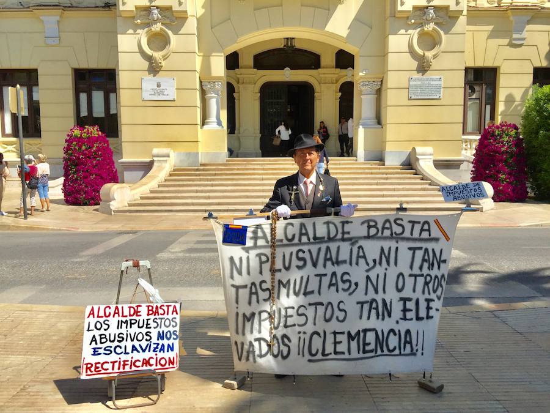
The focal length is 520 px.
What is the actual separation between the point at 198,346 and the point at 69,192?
42.8ft

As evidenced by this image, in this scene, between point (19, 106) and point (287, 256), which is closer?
point (287, 256)

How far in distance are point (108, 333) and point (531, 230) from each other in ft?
35.4

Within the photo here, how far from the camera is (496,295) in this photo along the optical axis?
21.7 ft

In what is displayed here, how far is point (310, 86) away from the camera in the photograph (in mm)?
23266

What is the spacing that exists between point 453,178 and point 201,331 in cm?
1480

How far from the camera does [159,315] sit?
3959 millimetres

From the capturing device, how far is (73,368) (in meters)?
4.38

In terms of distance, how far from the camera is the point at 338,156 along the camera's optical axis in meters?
22.7

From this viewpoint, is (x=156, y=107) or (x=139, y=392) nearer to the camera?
(x=139, y=392)

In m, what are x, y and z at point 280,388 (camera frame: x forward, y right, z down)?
(4.00, 0.04, 1.40)

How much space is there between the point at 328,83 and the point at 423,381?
20006 millimetres

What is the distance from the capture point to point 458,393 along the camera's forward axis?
12.8 feet

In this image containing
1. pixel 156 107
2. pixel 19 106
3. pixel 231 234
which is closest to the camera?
pixel 231 234

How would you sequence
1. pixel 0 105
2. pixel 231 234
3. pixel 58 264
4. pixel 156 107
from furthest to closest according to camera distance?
1. pixel 0 105
2. pixel 156 107
3. pixel 58 264
4. pixel 231 234

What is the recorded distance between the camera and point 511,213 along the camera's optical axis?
46.4 ft

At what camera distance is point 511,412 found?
3.61 metres

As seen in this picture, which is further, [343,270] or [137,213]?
[137,213]

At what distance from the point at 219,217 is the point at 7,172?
513 inches

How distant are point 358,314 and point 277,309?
62 centimetres

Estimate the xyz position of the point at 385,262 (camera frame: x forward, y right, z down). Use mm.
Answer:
(3955, 846, 429)

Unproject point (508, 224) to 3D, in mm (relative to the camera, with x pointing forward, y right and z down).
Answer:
(12680, 5700, 433)

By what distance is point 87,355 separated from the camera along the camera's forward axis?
3797 millimetres
